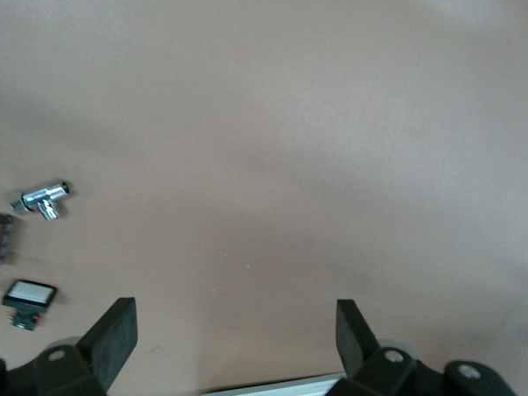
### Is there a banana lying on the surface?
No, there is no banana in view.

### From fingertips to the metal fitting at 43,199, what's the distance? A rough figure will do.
32 cm.

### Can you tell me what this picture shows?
A robot's black gripper fingers reach over a plain beige surface, with a shiny T-shaped metal fitting and a few small dark objects near the left edge and a pale flat object at the bottom.

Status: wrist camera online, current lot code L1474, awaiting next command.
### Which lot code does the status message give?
Lot code L1474

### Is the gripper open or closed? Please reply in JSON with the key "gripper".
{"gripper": "open"}

